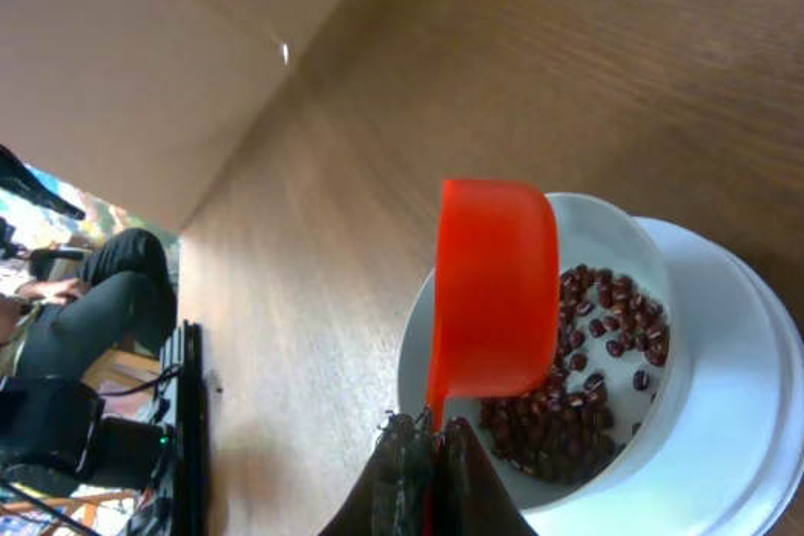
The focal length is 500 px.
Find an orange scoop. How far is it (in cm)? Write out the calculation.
Position in the image: (497, 231)
Endpoints: (489, 396), (504, 181)
Span in pixels = sqrt((504 - 489)**2 + (396 - 181)**2) = 216 px
Physical span ~ 4.7 cm
Depth = focal length * physical span / span in pixels = 500 * 4.7 / 216 = 10.9 cm
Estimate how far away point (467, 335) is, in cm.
9.7
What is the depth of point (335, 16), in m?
0.824
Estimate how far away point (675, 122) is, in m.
0.277
